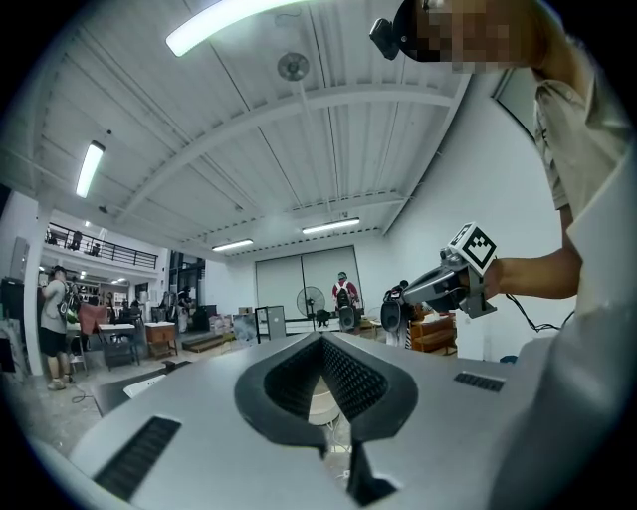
Need depth of the surface at x=427, y=323 from the camera. Answer: Approximately 1.52 m.
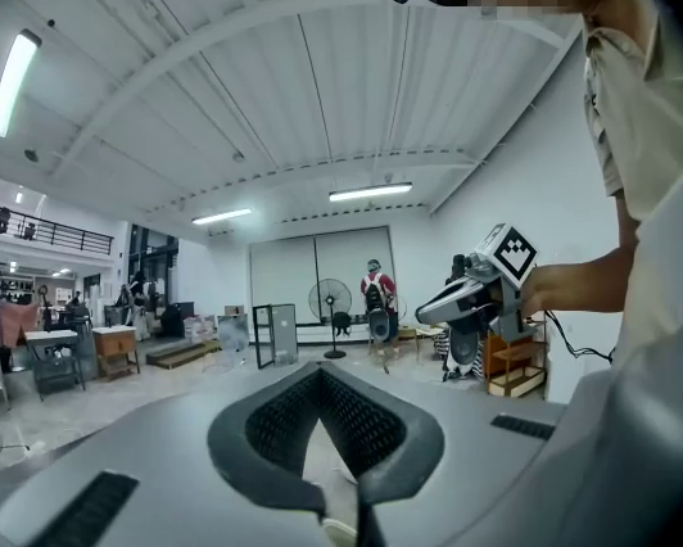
Need depth of the surface at x=324, y=113 from the camera. Answer: Approximately 1.56 m.
